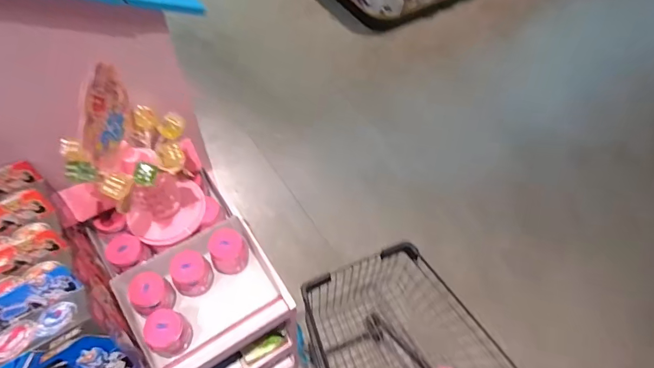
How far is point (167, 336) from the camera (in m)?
0.619
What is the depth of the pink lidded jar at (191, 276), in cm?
69.7
